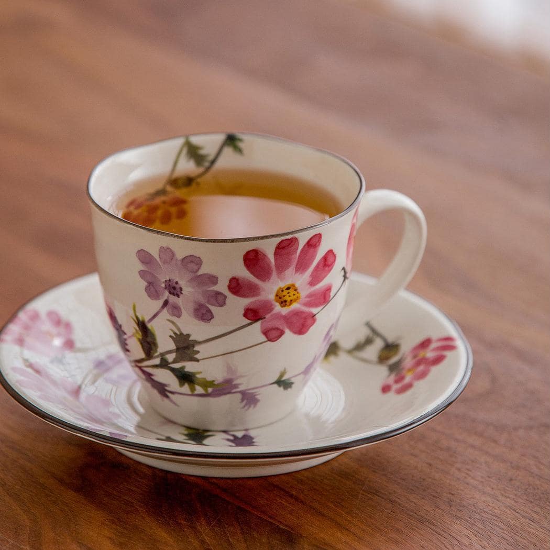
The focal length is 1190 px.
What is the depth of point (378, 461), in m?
0.36
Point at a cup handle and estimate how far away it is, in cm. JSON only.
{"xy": [398, 262], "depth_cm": 39.1}
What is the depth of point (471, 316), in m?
0.45
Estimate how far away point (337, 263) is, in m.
0.36
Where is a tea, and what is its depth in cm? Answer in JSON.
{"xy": [229, 205], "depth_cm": 40.1}
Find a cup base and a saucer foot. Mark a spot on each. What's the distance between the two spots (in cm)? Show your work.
Cup base: pixel (217, 414), depth ≈ 36.8 cm
Saucer foot: pixel (229, 465), depth ≈ 34.0 cm
Difference across the image ≈ 1.2 cm
Depth difference = 36.8 - 34.0 = 2.8 cm
Distance = √(difference across the image² + depth difference²) = √(1.2² + 2.8²) = 3.0 cm
